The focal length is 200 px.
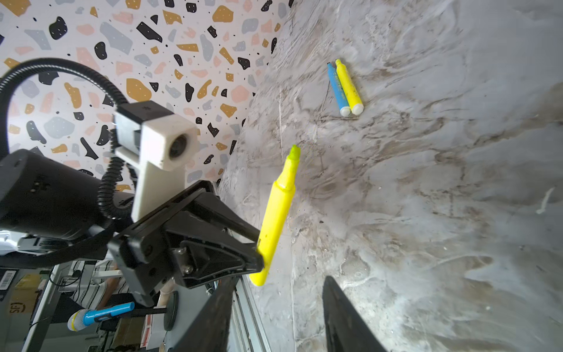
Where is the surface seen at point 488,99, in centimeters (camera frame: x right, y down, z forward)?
(17.9, -5.9, 16.7)

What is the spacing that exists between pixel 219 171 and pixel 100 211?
56.8 centimetres

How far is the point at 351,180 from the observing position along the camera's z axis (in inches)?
10.01

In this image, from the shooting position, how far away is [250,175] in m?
0.505

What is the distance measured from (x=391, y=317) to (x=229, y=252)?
15.9 centimetres

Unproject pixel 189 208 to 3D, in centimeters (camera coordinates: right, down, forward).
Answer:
(-7.8, 2.9, 17.6)

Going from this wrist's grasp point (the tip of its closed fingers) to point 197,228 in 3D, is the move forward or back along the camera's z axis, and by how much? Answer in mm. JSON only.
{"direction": "forward", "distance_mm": 61}

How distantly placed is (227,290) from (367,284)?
0.578 ft

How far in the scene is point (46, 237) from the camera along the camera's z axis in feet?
0.533

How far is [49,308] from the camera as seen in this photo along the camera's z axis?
25.69 inches

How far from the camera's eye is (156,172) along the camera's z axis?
151 millimetres

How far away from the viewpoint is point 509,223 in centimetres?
13.9

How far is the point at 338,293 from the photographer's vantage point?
0.080 meters

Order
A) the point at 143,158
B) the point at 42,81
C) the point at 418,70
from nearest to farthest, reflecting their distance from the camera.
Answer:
the point at 143,158, the point at 418,70, the point at 42,81

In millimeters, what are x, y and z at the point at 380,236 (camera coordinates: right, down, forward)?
(108, 61, 207)

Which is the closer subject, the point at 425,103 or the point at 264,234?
the point at 264,234

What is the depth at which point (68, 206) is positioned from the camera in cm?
16.0

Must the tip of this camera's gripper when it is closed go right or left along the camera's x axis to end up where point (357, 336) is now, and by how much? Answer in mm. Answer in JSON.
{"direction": "right", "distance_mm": 26}

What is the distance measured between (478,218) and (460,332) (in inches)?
3.11

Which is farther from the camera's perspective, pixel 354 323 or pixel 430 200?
pixel 430 200

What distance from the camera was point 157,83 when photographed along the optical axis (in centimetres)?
58.1

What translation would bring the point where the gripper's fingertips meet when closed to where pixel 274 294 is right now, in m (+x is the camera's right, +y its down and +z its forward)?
(-0.003, 0.127, 0.218)

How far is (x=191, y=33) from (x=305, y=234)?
61.2 centimetres

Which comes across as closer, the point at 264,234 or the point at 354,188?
the point at 264,234

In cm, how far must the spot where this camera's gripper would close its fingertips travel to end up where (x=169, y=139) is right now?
10.7

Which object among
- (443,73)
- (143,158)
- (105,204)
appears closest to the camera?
(143,158)

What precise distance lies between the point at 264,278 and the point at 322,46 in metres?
0.407
